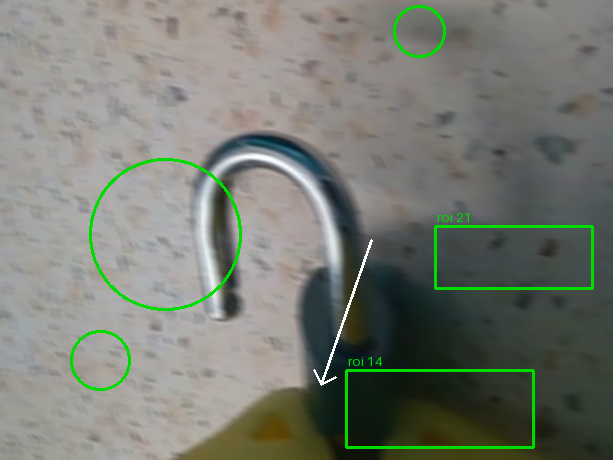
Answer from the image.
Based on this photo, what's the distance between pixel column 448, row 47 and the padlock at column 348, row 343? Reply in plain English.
Roughly 3.7cm in a straight line.

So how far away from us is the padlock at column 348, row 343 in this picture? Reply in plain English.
7.7cm or so.

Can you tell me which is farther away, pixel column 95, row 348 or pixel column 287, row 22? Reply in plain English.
My answer is pixel column 95, row 348.

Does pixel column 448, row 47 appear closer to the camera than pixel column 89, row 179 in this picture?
yes

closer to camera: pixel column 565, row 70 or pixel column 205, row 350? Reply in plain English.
Pixel column 565, row 70 is nearer the lens.

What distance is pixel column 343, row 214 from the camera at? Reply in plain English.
Roughly 7.1cm.

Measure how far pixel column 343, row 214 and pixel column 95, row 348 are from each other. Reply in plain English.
approx 11.1cm

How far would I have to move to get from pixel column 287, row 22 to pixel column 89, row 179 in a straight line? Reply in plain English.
Approximately 6.9cm.

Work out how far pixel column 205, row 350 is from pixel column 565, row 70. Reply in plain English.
They're about 8.6cm apart.

